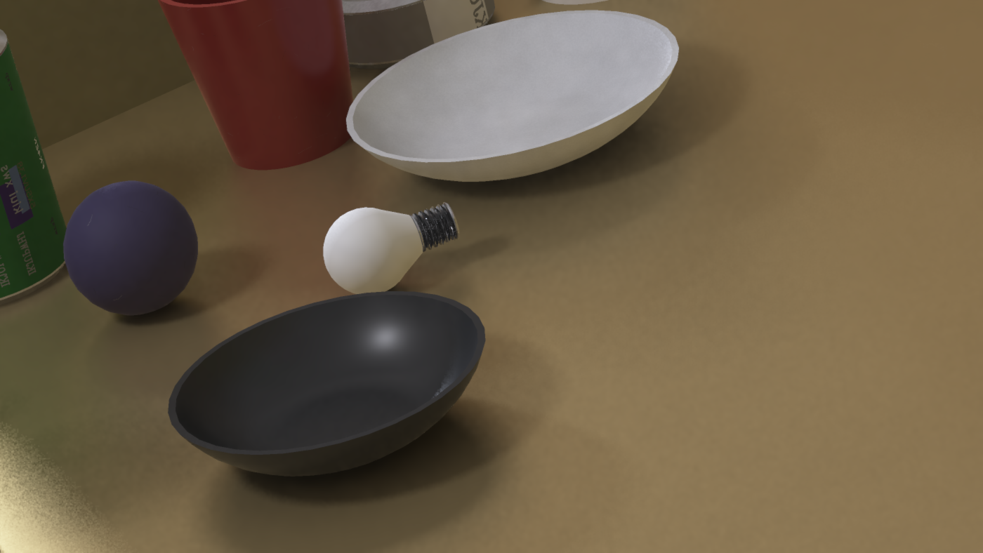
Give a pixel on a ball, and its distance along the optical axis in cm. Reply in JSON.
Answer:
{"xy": [130, 248], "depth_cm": 167.3}

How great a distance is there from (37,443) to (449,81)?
0.300m

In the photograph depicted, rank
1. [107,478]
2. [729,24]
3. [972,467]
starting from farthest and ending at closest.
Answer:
[729,24], [107,478], [972,467]

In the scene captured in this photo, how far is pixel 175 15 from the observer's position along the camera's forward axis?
1.784 meters

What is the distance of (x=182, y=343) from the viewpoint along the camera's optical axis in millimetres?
1673

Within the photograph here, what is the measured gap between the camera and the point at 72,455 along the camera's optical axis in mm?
1604

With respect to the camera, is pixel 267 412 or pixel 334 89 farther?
pixel 334 89

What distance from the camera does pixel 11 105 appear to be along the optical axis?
172.9cm

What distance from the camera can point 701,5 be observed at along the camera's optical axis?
1868 mm

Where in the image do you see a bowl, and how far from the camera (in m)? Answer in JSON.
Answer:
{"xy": [329, 382], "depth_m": 1.596}

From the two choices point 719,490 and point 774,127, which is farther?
point 774,127

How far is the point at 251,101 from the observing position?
5.885 feet

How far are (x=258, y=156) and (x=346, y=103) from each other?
0.047 m

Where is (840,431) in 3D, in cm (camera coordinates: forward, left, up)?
(147.4, -12.8, -5.7)

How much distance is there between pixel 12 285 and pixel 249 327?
0.180 metres

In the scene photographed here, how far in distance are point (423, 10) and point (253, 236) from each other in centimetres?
17.6

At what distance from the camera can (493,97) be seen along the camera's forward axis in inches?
71.40

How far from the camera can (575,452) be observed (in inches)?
59.35

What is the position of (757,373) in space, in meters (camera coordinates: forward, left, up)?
(1.530, -0.101, -0.037)
